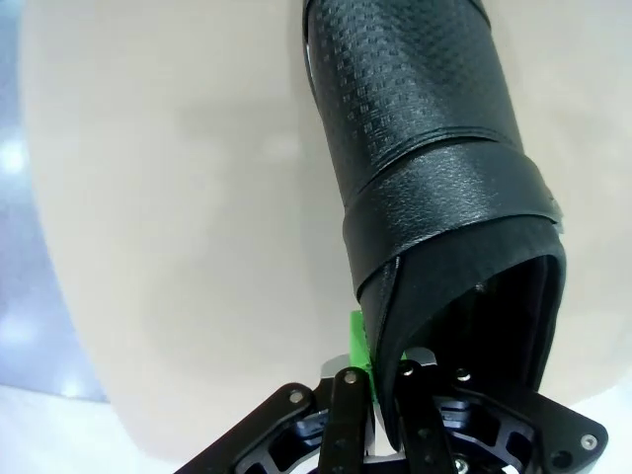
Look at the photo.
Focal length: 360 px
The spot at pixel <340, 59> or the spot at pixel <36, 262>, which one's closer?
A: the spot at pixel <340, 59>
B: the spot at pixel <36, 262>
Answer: A
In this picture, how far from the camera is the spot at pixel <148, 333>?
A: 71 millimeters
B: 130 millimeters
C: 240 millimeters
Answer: C
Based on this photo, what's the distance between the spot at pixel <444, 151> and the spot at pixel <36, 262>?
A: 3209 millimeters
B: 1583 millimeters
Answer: B
